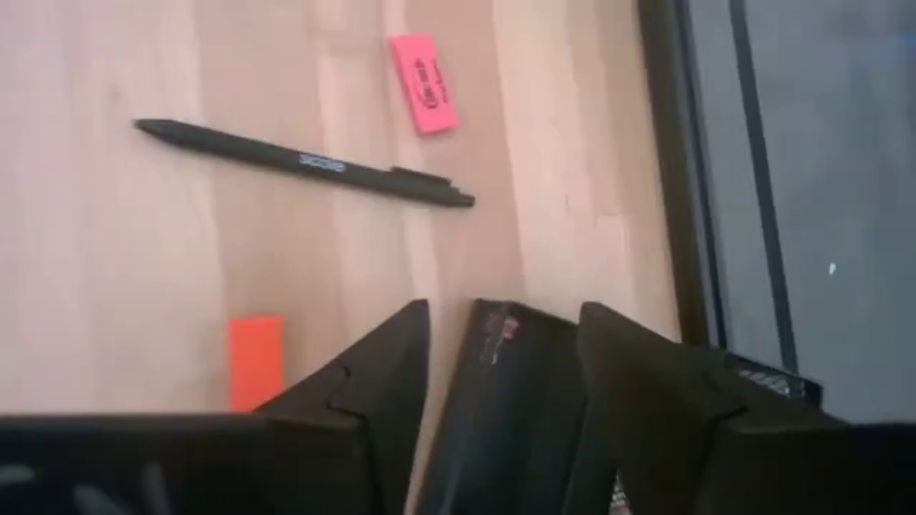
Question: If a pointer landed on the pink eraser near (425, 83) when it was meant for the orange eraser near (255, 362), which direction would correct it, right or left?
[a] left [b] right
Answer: [a]

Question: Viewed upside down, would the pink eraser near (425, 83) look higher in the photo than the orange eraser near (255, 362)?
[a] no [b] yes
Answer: [a]

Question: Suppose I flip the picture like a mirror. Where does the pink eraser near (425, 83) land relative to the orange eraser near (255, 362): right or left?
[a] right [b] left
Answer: [b]

